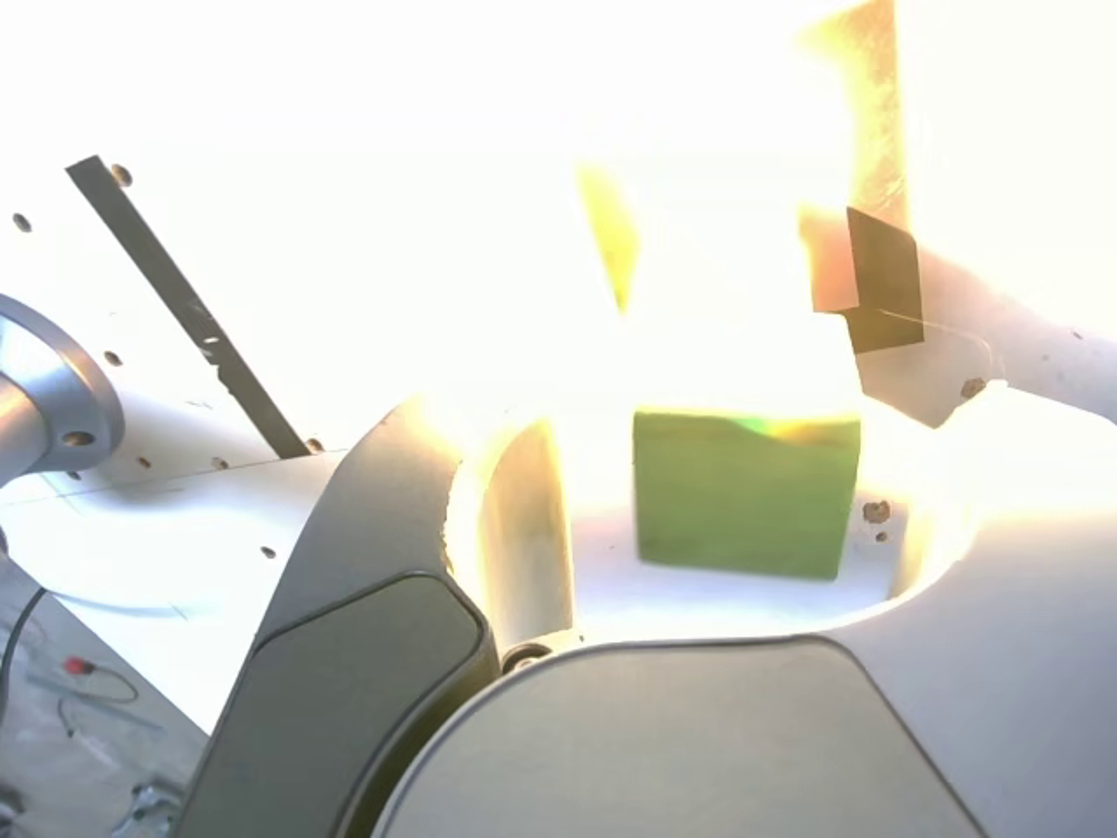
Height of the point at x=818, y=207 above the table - 0.00 m.
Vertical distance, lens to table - 0.22 m.
